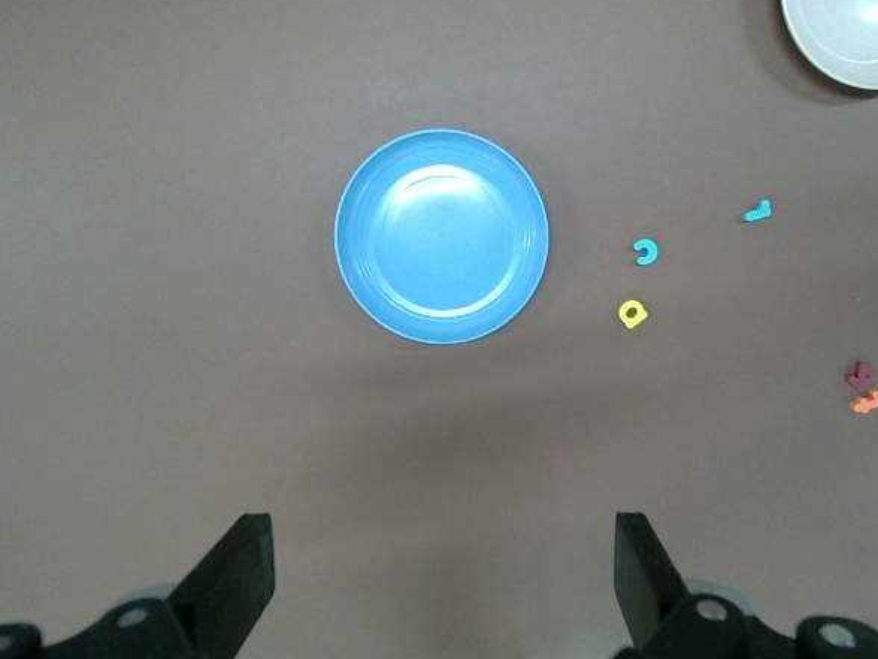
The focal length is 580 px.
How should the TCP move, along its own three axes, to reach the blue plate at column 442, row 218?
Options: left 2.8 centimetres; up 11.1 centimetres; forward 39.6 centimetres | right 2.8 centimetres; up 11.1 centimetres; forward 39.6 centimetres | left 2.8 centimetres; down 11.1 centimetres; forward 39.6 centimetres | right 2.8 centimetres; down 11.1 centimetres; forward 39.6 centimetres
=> left 2.8 centimetres; up 11.1 centimetres; forward 39.6 centimetres
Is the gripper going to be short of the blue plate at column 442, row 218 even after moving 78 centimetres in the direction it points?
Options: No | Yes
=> No
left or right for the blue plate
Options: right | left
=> left
